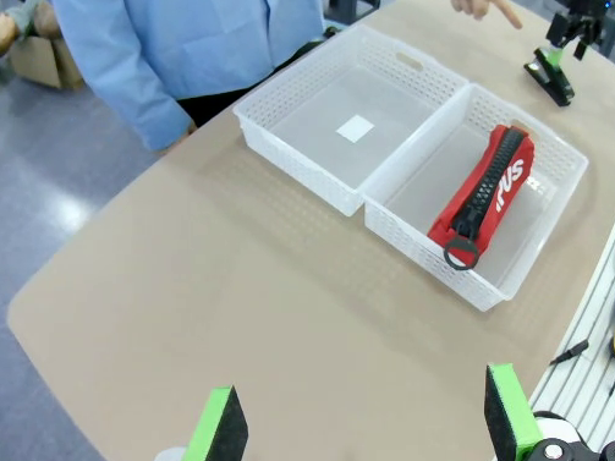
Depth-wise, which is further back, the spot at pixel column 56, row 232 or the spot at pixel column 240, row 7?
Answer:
the spot at pixel column 56, row 232
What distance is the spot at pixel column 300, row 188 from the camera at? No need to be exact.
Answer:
about 611 millimeters
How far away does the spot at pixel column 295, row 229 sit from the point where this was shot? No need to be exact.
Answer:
about 579 millimeters
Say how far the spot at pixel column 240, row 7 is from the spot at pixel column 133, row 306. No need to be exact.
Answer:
about 475 millimeters
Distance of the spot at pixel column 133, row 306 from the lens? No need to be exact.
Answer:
about 522 millimeters
